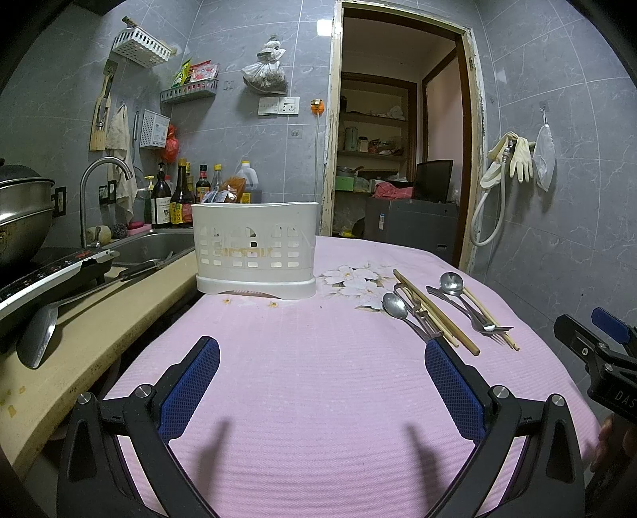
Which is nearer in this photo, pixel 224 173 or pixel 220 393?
pixel 220 393

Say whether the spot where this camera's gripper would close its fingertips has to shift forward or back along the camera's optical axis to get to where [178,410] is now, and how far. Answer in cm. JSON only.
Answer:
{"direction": "back", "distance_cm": 6.5}

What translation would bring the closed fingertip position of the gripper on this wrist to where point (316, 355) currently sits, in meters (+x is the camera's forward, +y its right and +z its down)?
(0.084, -0.003, 0.045)

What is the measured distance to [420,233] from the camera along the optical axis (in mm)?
1391

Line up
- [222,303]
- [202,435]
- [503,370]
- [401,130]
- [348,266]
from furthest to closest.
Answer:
[401,130] → [348,266] → [222,303] → [503,370] → [202,435]

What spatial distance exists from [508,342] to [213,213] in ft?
1.37

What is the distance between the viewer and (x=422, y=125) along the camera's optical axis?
1825mm

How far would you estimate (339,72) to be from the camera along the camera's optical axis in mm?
818

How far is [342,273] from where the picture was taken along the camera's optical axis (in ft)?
1.43

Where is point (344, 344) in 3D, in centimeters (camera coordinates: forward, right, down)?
(23.3, 2.5, 7.5)

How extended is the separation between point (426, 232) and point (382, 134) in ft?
4.16

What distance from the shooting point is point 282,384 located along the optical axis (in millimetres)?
175

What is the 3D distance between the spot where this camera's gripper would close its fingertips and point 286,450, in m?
0.08

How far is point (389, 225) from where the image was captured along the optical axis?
1372mm

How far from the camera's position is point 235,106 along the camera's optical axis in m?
0.84

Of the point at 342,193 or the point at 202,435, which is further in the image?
the point at 342,193

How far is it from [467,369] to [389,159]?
2.37m

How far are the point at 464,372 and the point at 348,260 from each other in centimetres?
44.3

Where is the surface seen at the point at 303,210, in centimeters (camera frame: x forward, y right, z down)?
(31.1, -2.1, -7.6)

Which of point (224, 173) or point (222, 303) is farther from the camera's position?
point (224, 173)

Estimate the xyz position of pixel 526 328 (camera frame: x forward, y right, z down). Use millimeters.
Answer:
(250, 297, 87)

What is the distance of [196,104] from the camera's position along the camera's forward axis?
2.724 feet

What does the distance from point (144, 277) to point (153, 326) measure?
128mm

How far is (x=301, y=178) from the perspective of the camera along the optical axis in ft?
3.13

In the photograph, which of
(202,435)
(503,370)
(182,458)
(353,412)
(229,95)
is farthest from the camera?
(229,95)

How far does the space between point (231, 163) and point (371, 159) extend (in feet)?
5.14

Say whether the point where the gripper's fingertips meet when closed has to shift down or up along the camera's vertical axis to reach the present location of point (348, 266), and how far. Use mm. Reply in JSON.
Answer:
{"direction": "up", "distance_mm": 38}
